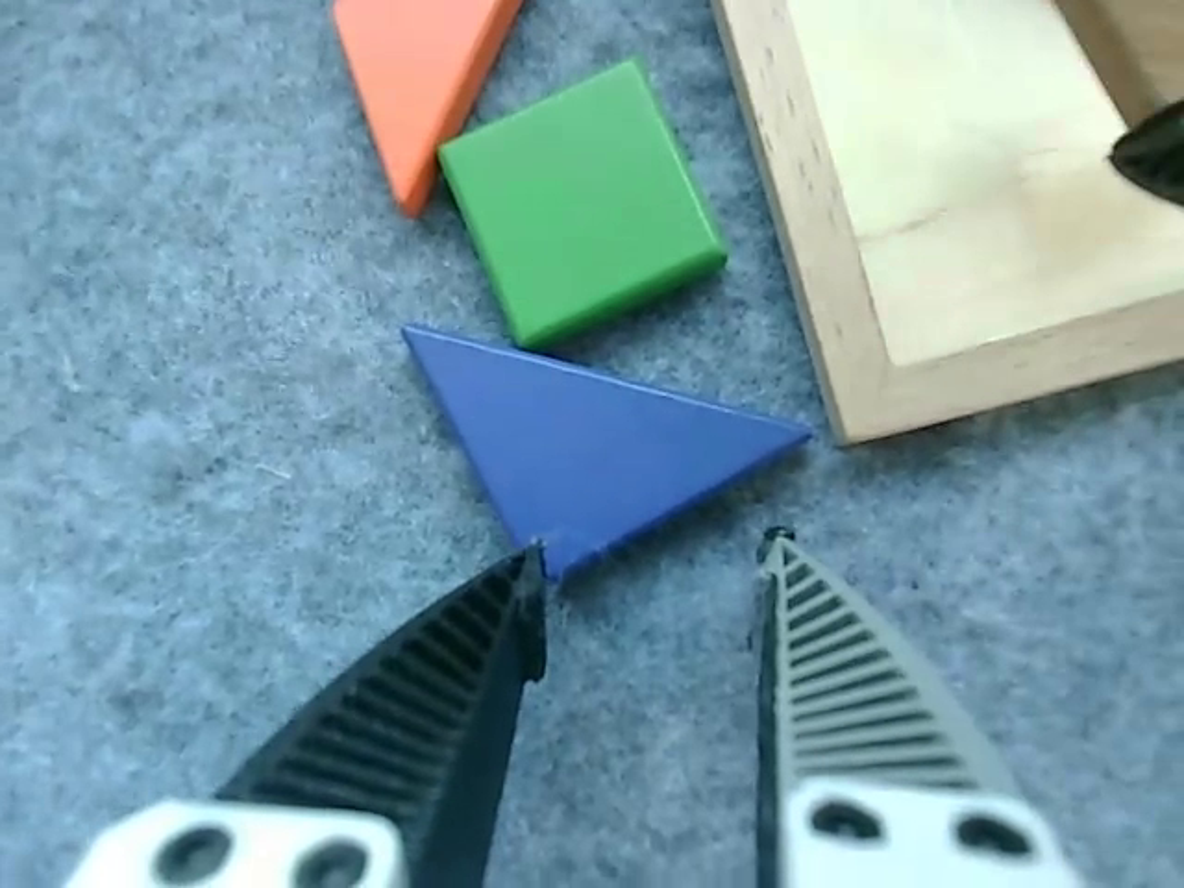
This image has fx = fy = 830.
<question>What is the 3D position of the orange parallelogram relative to the camera, given as x, y, z in inches with axes x forward, y left, z up?</question>
<answer>(5.1, 1.0, 2.4)</answer>
<question>Relative to the camera, what is the 3D location of the green square? Give three values in inches along the axes x forward, y left, z up.</question>
<answer>(5.0, 0.0, 1.4)</answer>
<question>The camera defines the axes x forward, y left, z up. What's the position of the blue triangle relative to it in inches?</question>
<answer>(4.9, 0.0, -0.1)</answer>
